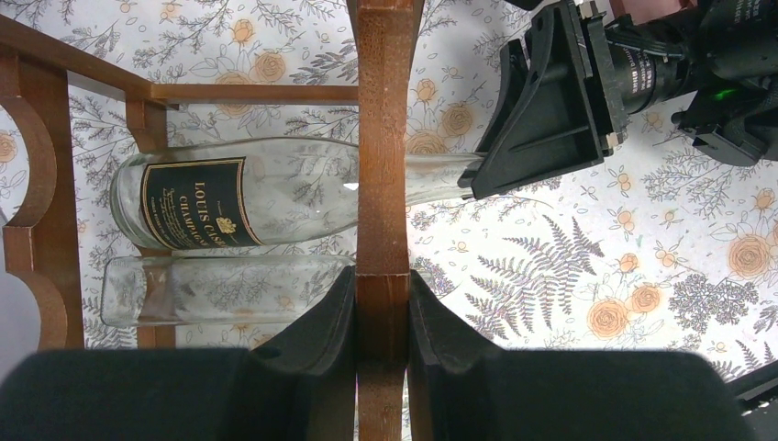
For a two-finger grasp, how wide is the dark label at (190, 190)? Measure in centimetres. Roughly 7.4cm
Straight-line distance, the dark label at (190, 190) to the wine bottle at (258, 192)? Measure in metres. Roughly 0.048m
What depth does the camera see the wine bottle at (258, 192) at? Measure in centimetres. Roughly 28.6cm
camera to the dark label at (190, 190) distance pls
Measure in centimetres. Roughly 28.1cm
